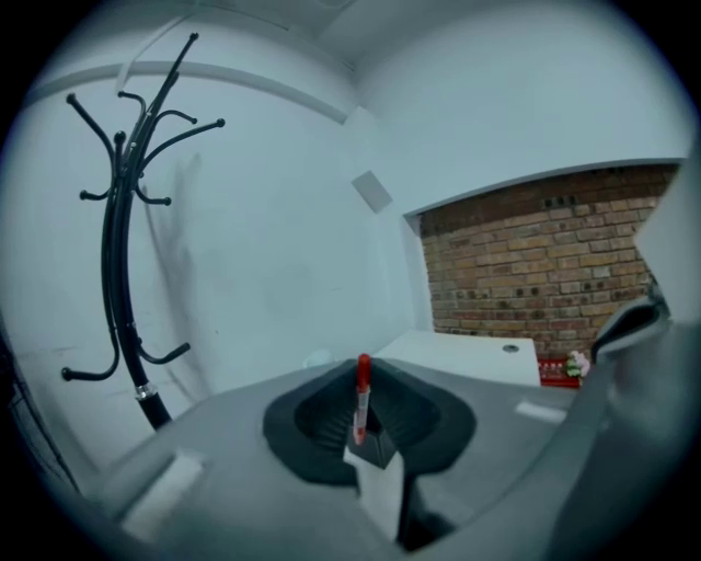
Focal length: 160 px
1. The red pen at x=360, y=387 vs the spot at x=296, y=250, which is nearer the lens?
The red pen at x=360, y=387.
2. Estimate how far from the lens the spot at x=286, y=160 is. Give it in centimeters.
57 centimeters.
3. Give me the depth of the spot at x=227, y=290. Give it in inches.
16 inches.
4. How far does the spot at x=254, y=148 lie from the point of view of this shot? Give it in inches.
19 inches.
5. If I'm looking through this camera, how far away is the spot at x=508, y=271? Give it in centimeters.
63 centimeters.
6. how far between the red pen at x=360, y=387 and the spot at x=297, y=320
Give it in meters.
0.51 meters.
